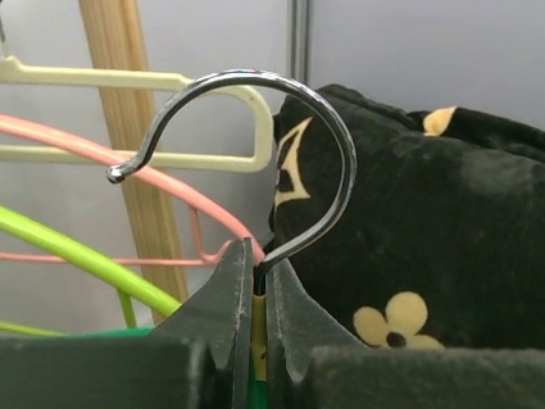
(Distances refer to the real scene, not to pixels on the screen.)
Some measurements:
What is the direct line distance between the spot at pixel 308,263 and the spot at pixel 135,407?
596 millimetres
What is the direct line distance between the spot at pixel 31,157 and the spot at pixel 471,196?
420 millimetres
What is the direct line distance between the spot at pixel 409,210 and the spot at pixel 187,71?
343 millimetres
What's the range from the camera to the spot at pixel 135,407?
31 millimetres
Which is the far one, the spot at pixel 31,157 or the spot at pixel 187,71?
the spot at pixel 187,71
Depth to the spot at pixel 409,210, please.
547 millimetres
Report the depth value at the spot at pixel 396,205.
556 millimetres
distance from camera to the spot at pixel 308,263?
622 millimetres
